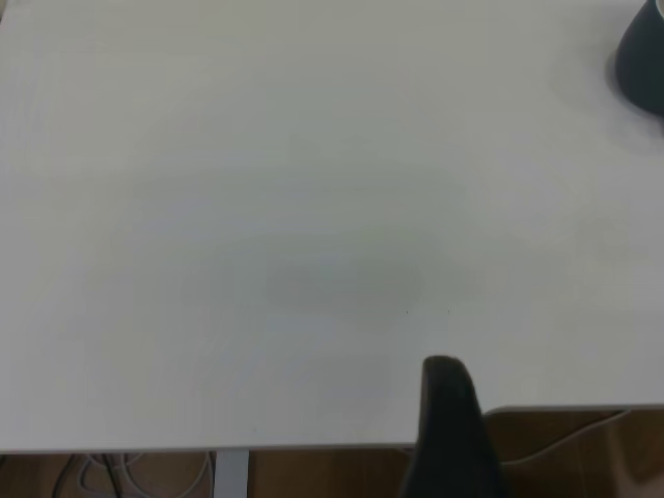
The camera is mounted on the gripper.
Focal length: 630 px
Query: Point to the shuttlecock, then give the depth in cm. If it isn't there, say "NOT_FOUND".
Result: NOT_FOUND
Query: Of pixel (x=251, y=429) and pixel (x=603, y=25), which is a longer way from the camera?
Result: Pixel (x=603, y=25) is the farther one.
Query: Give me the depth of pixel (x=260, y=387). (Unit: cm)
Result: Somewhere near 47.1 centimeters.
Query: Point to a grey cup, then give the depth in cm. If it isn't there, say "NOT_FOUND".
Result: (x=641, y=62), 53.5 centimeters
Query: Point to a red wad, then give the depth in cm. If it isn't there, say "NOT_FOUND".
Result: NOT_FOUND
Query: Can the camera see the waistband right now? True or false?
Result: False.
